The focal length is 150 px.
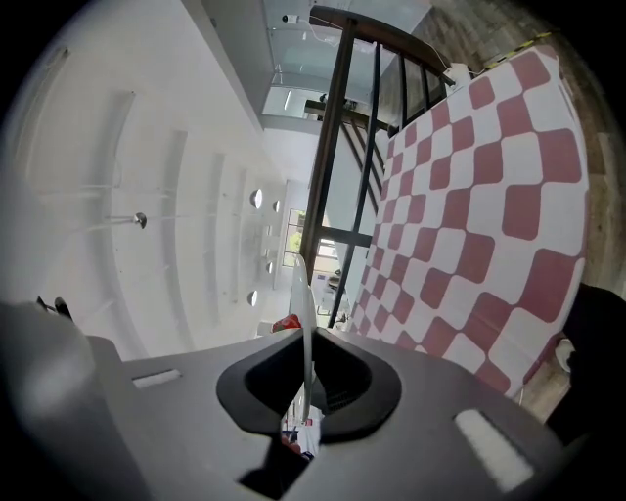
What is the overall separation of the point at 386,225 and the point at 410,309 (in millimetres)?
294

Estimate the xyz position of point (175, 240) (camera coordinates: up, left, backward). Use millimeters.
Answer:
(244, 2817, -2364)

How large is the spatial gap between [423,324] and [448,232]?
213mm

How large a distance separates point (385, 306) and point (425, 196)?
1.126 ft

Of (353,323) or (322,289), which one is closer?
(353,323)

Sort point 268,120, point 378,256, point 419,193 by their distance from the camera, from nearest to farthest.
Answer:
point 419,193 → point 378,256 → point 268,120

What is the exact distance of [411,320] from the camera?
0.31 metres

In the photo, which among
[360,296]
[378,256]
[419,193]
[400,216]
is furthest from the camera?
[360,296]

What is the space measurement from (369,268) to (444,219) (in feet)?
1.13

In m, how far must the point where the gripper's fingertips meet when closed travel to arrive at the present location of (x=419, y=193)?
0.44

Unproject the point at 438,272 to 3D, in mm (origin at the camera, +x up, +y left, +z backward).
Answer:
(-44, -271, -264)

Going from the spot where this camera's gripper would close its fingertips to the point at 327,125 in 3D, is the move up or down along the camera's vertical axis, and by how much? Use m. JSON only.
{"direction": "up", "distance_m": 0.614}

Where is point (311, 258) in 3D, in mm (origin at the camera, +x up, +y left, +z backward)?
(-30, 10, -654)

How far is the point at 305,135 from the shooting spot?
2.69m

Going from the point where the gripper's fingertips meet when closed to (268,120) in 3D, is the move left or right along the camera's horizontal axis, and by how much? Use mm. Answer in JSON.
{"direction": "left", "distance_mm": 966}

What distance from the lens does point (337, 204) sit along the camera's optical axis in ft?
6.67

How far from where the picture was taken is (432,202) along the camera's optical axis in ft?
0.97

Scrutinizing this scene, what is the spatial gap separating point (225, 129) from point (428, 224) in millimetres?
3521

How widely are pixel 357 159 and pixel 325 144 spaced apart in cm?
175.8

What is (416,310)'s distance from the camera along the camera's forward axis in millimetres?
307

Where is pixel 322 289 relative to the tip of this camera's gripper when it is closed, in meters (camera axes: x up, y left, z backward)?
(-1.609, -0.385, -6.406)

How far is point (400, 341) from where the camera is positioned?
13.04 inches

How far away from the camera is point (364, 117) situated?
1.65m

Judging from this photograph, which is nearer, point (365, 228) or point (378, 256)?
point (378, 256)

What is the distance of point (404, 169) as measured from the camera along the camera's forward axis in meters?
0.41

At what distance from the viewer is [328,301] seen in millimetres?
6261

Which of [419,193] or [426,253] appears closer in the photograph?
[426,253]
